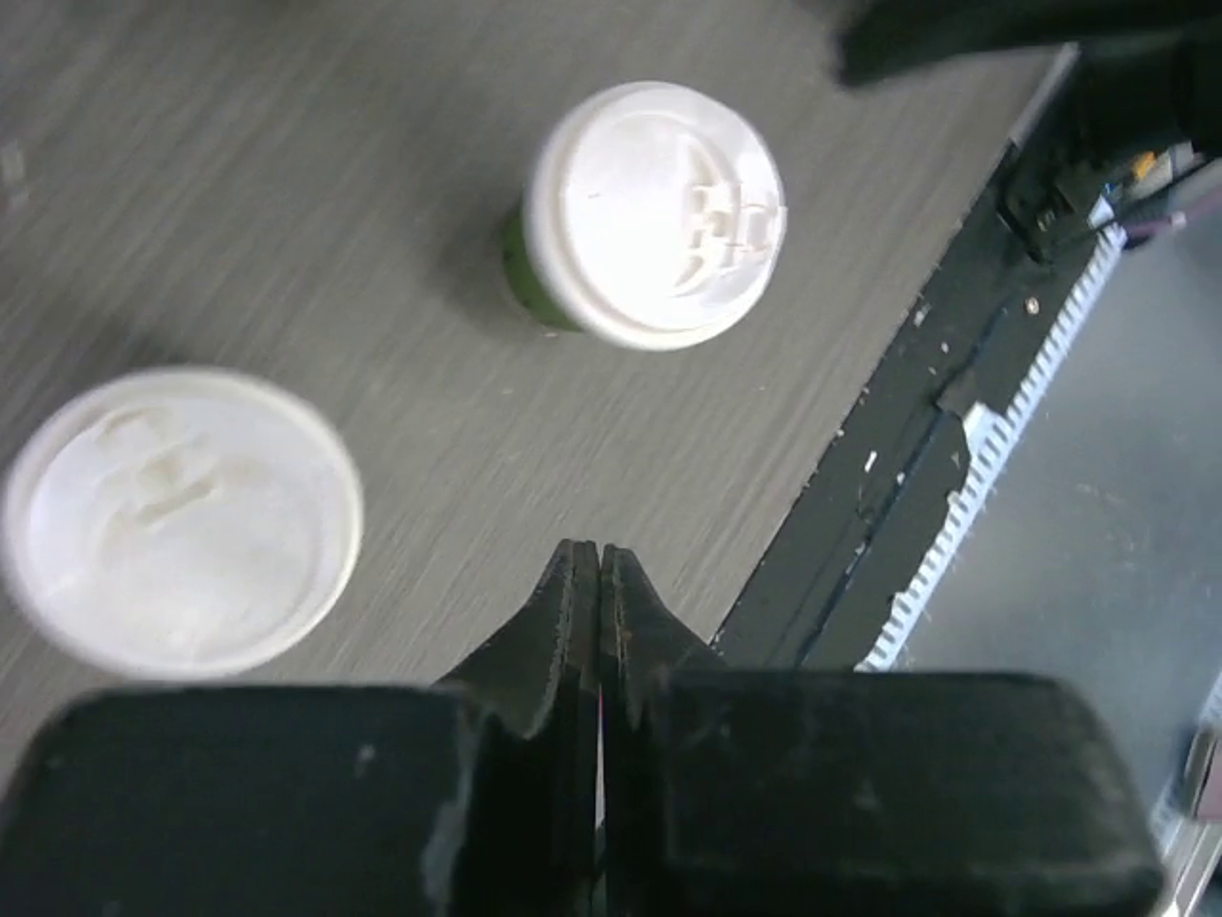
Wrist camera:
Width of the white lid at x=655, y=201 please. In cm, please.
8.7 centimetres
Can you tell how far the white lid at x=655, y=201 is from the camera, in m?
0.245 metres
